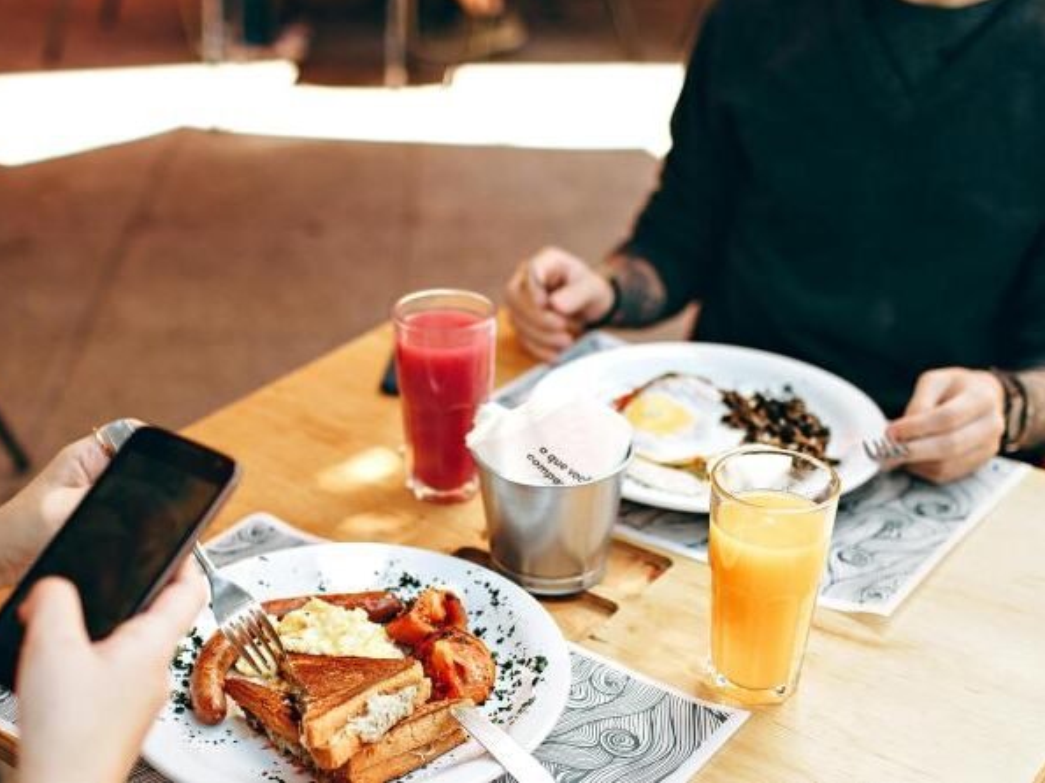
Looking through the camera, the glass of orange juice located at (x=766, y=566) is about 1.29 meters away.
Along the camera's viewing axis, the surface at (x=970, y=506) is 1.47 meters out.
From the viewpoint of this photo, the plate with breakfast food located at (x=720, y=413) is 1.54 meters away.
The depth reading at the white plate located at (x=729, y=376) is 1.62 meters.
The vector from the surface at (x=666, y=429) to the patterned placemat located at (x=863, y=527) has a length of 0.16 meters.
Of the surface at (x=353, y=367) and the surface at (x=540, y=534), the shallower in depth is the surface at (x=540, y=534).
